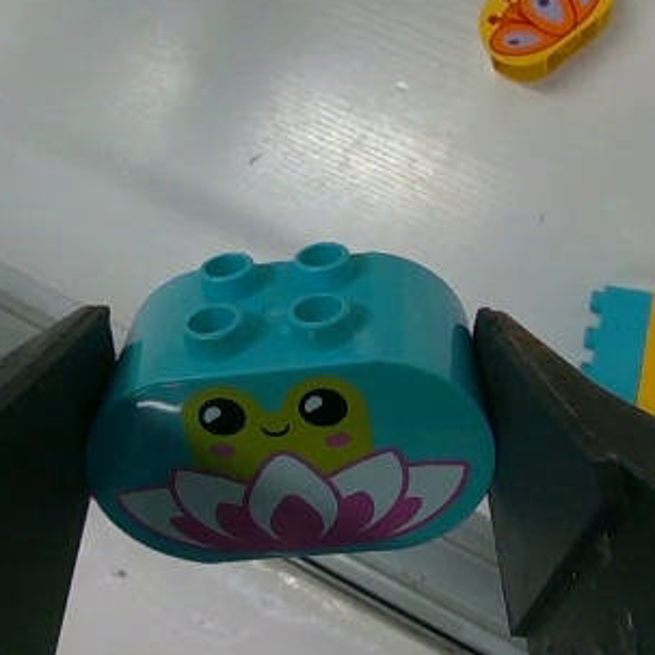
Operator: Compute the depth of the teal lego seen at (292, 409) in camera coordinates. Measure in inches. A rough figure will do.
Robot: approximately 5 in
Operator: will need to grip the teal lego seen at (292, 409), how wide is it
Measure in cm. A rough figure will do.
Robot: approximately 6 cm
